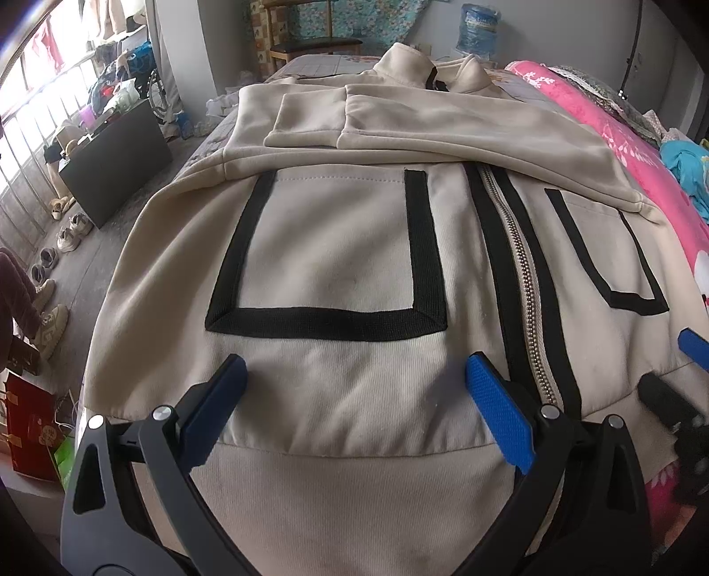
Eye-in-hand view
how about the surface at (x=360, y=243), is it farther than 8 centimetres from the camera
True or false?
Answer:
True
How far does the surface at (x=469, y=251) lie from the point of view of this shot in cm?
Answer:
13.8 centimetres
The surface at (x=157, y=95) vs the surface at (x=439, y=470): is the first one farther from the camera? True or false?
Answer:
True
